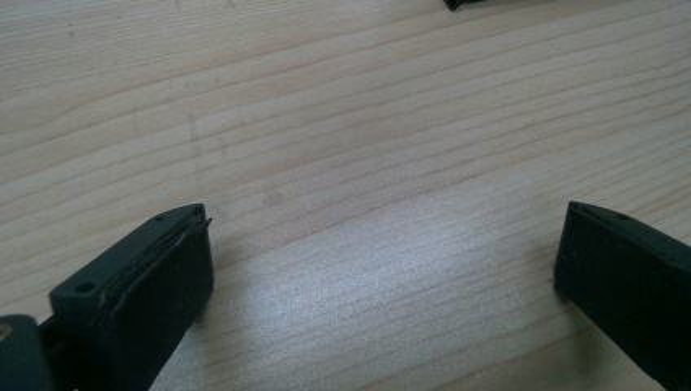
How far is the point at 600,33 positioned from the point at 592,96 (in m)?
0.04

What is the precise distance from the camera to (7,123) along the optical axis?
4.92 inches

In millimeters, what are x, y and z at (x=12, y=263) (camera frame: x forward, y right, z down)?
(105, -99, 20)

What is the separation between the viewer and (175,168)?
0.12 metres

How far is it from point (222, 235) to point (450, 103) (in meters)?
0.09

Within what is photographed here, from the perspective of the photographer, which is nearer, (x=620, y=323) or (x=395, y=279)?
(x=620, y=323)

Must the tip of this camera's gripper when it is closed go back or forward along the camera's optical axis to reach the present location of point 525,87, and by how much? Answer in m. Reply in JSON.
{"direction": "forward", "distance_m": 0.021}

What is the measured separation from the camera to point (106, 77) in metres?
0.13

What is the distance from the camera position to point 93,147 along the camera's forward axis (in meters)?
0.12

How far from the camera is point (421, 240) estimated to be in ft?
0.36

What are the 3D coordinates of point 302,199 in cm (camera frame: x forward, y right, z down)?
(11.5, -1.4, 0.1)

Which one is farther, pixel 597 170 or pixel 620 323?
pixel 597 170

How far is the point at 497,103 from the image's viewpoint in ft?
0.43

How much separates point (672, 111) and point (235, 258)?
0.17 metres

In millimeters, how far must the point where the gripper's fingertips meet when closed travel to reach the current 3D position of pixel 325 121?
40

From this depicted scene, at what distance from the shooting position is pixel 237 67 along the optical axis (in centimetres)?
13.6

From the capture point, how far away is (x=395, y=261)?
0.11 m

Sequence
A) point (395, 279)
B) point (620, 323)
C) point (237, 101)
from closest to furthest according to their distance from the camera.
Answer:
point (620, 323)
point (395, 279)
point (237, 101)

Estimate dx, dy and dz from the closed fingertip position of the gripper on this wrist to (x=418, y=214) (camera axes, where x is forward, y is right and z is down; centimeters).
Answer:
(0.1, 1.4, -0.2)

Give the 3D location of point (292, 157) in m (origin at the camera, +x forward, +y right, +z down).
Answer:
(0.121, -0.018, -0.013)

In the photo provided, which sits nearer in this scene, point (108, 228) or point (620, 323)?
point (620, 323)

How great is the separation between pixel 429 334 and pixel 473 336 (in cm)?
1.3

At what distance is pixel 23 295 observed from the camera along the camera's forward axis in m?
0.10

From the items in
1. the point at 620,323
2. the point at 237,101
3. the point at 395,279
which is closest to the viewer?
the point at 620,323

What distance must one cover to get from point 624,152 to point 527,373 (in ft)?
0.28

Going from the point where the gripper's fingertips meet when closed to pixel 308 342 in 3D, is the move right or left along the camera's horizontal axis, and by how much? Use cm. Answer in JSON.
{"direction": "left", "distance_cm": 2.0}
